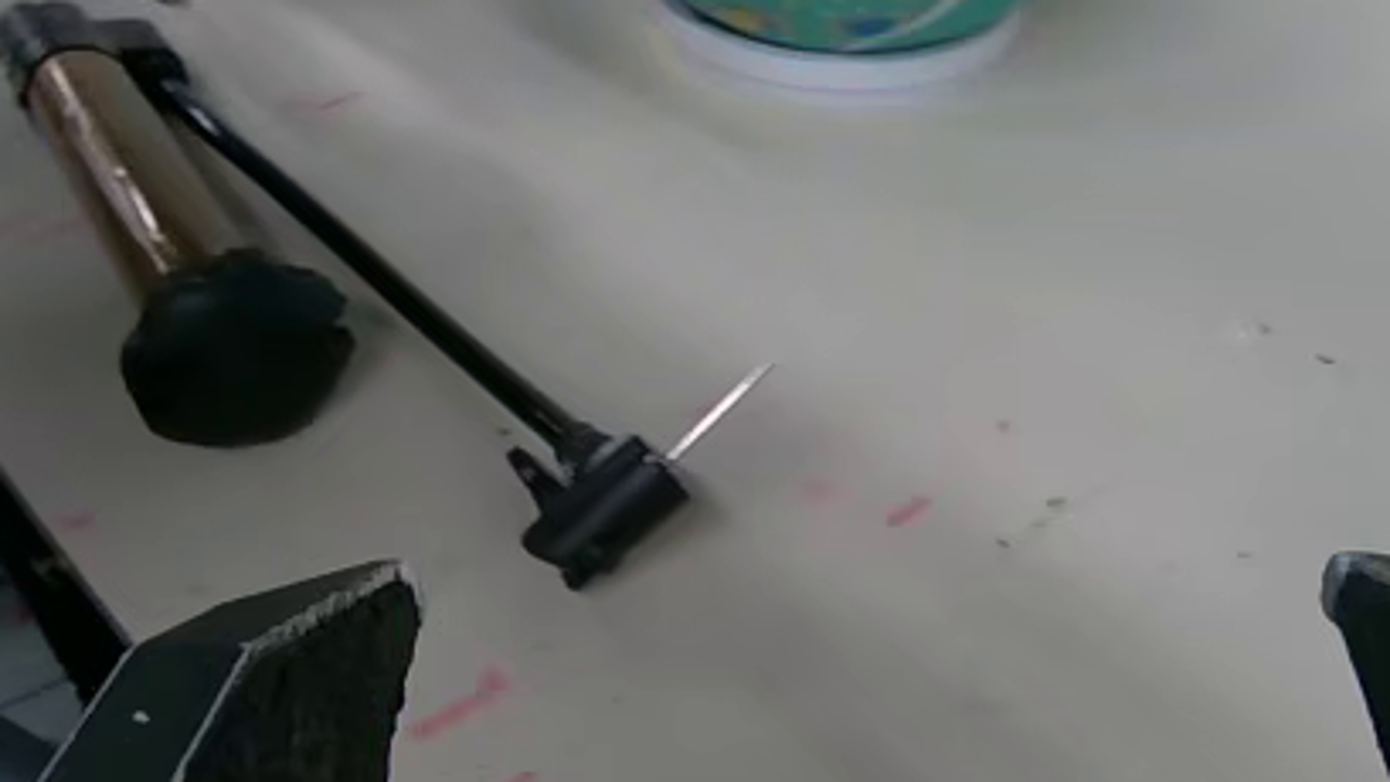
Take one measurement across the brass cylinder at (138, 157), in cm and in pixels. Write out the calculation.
True size: about 2.9 cm
Edges: (78, 195), (176, 134)
Size in the image = sqrt((176 - 78)^2 + (195 - 134)^2) = 115 px
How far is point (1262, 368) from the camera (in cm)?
30.7
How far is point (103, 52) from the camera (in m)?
0.355
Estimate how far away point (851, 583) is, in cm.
26.6
